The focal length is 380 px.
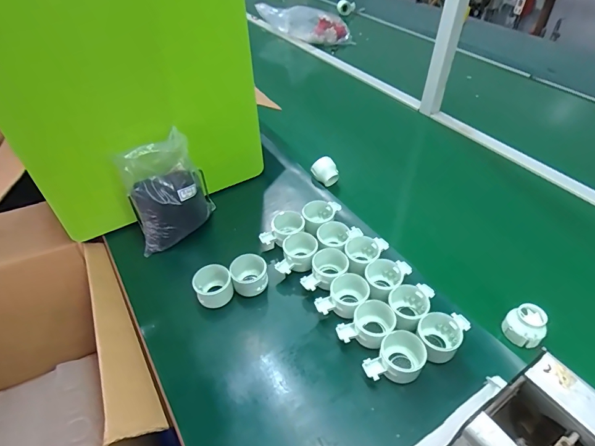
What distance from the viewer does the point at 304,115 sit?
1.42m

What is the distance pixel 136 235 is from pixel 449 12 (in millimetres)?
854

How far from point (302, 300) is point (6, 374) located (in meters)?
0.75

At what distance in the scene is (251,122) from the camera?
0.76m

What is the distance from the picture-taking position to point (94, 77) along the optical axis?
49.6 centimetres

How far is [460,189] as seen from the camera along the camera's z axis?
120.7cm

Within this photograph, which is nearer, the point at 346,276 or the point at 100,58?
the point at 100,58

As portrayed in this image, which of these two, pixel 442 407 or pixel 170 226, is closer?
pixel 442 407

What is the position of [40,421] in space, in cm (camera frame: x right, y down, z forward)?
(-56.4, 43.6, 83.6)

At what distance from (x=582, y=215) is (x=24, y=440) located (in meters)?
1.47

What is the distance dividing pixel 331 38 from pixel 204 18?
108.4cm

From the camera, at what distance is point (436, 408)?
48.4 cm

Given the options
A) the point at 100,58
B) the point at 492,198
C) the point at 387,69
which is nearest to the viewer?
the point at 100,58

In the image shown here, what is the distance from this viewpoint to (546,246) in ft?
3.64

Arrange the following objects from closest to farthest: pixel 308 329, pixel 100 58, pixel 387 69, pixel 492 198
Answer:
pixel 100 58 → pixel 308 329 → pixel 492 198 → pixel 387 69

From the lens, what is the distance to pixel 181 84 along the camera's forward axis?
56.6 centimetres

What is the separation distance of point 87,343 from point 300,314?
59.3cm

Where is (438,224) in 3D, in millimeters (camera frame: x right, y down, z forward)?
(473, 5, 1262)

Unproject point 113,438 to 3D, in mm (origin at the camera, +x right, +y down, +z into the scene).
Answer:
(-241, 282, 496)

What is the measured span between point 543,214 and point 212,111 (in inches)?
39.14

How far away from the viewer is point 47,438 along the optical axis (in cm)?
81.3

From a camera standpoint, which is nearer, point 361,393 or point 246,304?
point 361,393

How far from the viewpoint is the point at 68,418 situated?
32.84 inches
